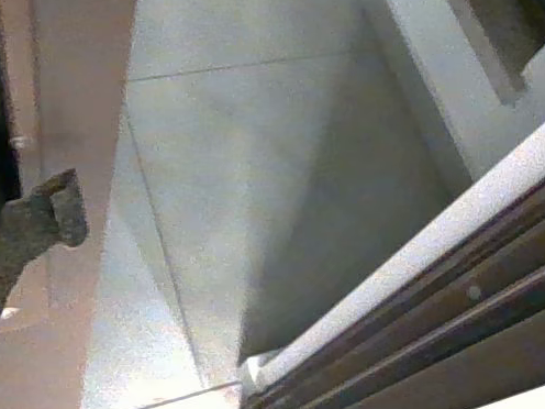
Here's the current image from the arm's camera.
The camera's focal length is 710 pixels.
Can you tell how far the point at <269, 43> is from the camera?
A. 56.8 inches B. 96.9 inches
A.
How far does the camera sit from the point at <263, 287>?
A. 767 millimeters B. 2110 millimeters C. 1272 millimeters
C.
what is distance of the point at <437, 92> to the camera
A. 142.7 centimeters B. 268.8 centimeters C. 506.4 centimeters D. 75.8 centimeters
A.
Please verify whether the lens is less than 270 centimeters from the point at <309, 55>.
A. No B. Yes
B.
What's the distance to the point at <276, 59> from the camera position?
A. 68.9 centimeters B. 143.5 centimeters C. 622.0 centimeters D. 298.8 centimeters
B.
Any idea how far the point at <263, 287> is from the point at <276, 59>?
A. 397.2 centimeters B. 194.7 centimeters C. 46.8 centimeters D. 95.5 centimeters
C.
